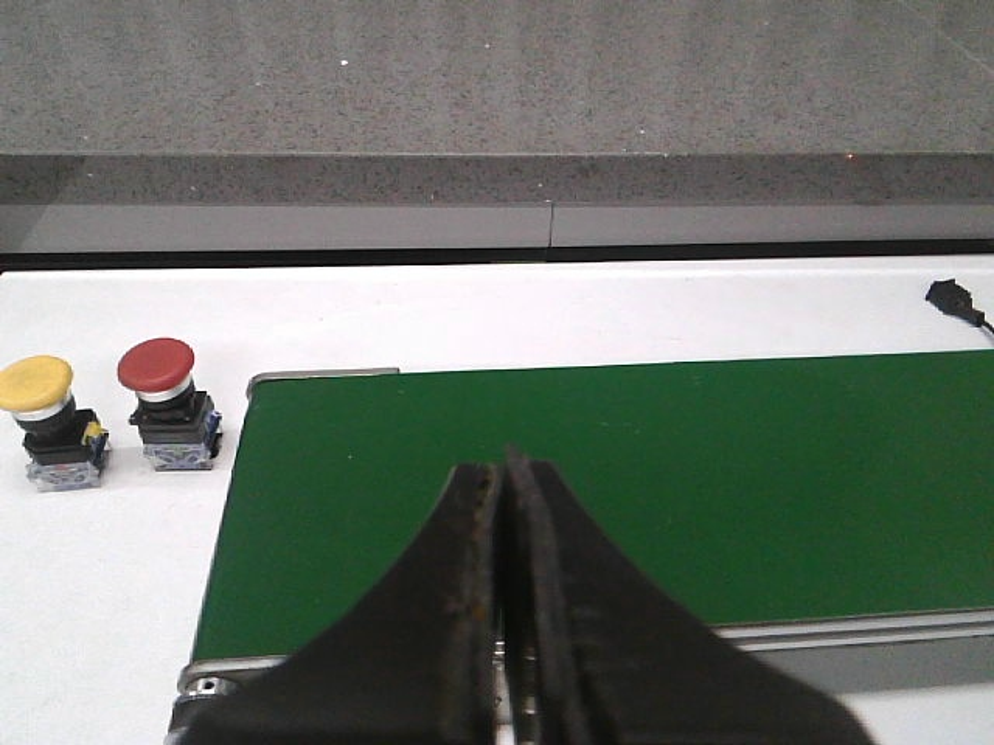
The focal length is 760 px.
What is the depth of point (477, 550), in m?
0.087
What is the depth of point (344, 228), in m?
0.576
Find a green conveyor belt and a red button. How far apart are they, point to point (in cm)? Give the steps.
Green conveyor belt: pixel (778, 489), depth ≈ 35.6 cm
Red button: pixel (152, 365), depth ≈ 40.4 cm
Difference across the image ≈ 31.7 cm
Depth difference = 40.4 − 35.6 = 4.8 cm
Distance = √(difference across the image² + depth difference²) = √(31.7² + 4.8²) = 32.1 cm
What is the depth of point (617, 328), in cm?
54.4
